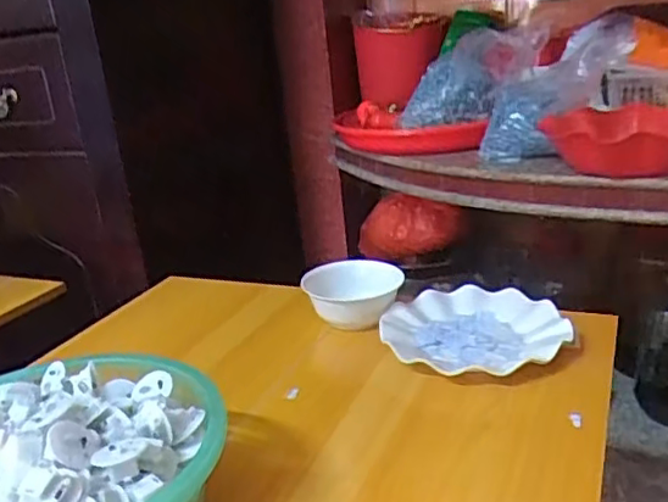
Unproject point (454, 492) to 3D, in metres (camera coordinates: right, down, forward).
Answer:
(0.093, 0.188, 0.534)

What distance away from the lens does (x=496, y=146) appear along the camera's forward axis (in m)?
1.103

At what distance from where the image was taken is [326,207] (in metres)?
1.526

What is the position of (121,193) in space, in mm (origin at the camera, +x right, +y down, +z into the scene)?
(-318, -87, 1029)

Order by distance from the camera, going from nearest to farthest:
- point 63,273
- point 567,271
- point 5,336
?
point 63,273 → point 5,336 → point 567,271

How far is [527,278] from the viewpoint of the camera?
4.955 feet

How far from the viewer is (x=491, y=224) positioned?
1.339 metres

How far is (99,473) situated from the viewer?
40.7 cm

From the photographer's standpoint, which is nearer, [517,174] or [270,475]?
[270,475]

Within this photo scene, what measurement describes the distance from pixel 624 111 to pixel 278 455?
0.786 metres

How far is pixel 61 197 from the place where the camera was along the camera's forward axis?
3.530ft

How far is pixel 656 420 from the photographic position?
127.7 cm

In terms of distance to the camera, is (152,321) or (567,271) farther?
(567,271)

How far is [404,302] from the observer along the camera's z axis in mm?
768

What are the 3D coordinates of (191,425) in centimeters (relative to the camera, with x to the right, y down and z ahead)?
(-9.5, 11.7, 45.8)

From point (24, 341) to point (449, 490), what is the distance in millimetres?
988

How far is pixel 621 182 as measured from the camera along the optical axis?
913mm

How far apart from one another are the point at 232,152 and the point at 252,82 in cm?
15.9

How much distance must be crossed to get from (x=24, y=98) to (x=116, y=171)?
0.199 m

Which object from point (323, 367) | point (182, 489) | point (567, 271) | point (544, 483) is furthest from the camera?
point (567, 271)

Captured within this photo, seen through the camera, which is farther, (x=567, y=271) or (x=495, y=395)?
(x=567, y=271)

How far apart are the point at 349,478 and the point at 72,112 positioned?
73.8cm

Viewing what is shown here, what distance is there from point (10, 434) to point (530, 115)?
2.858 ft
